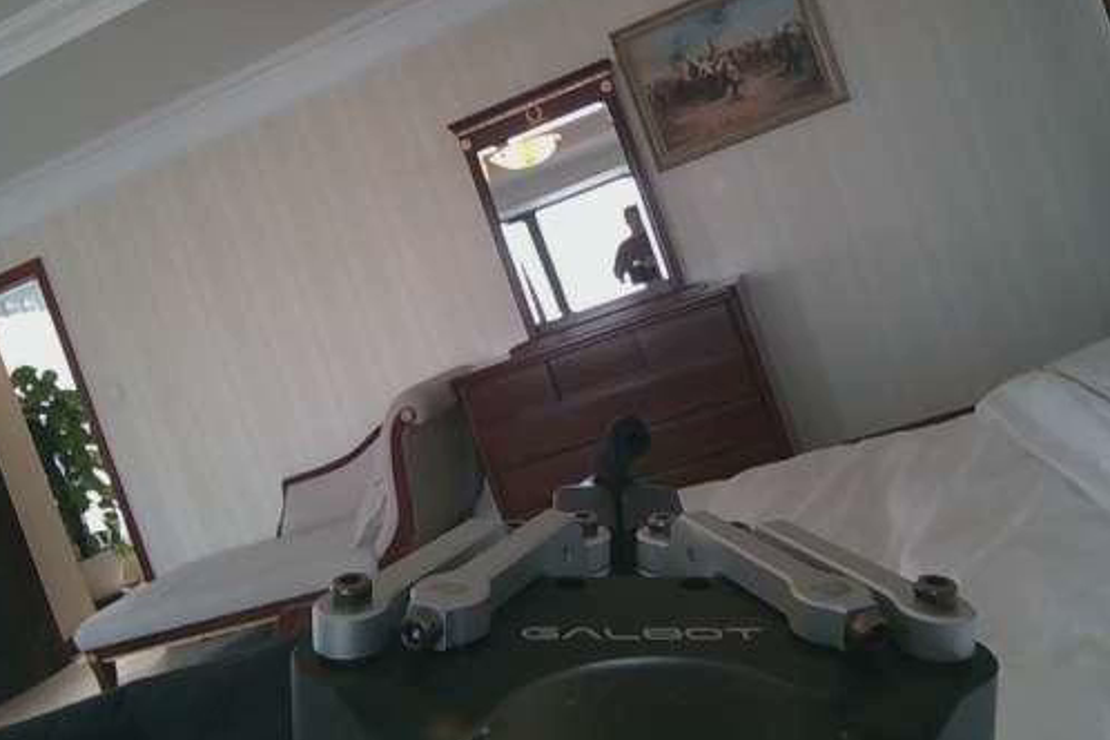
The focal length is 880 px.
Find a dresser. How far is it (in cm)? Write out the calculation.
Location: (676, 362)
Edges: (481, 456), (760, 364)
Apparent size = √((760 − 481)² + (456 − 364)²) = 294 px
Actual size ≈ 112.8 cm
Distance from the camera = focal length × actual size / apparent size = 880 × 112.8 / 294 = 337.6 cm
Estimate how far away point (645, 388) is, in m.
3.227
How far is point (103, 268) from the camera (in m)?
4.297
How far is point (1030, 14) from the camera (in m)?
3.242
